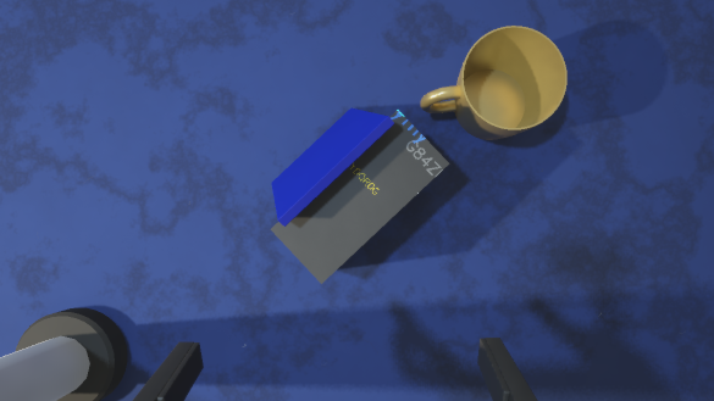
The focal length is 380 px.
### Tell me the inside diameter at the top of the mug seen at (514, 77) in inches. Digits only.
3.0

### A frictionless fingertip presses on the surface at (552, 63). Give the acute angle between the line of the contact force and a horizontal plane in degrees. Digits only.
3

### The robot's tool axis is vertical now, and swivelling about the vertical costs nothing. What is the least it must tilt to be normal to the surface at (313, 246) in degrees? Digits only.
0

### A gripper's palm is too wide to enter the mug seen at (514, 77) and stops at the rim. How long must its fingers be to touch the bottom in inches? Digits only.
2.5

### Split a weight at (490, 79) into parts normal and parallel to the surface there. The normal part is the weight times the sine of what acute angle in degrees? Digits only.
90

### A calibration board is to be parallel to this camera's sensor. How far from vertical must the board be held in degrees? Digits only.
85

